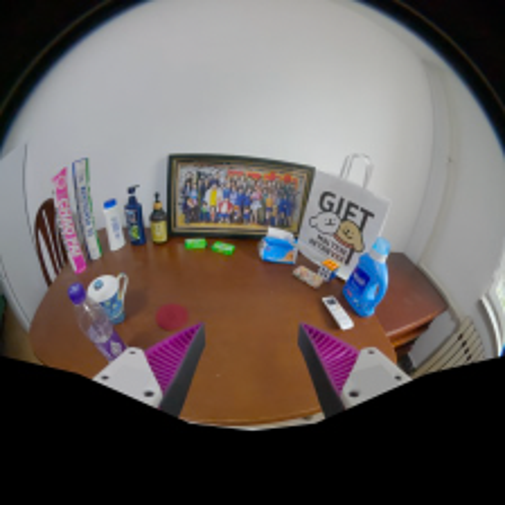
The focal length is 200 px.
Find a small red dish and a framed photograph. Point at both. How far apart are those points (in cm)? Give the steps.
Small red dish: pixel (172, 312), depth ≈ 47.9 cm
Framed photograph: pixel (240, 197), depth ≈ 78.1 cm
Gap across the image ≈ 41.6 cm
Depth gap = 78.1 - 47.9 = 30.2 cm
Straight-line distance = sqrt(gap across the image^2 + depth gap^2) = sqrt(41.6^2 + 30.2^2) = 51.4 cm
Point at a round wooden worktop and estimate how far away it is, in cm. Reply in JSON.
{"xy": [237, 328], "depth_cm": 47.4}
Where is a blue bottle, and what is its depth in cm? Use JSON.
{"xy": [370, 276], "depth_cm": 50.4}
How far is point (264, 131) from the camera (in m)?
0.700
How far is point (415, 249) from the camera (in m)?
1.023
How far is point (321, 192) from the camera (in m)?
0.671
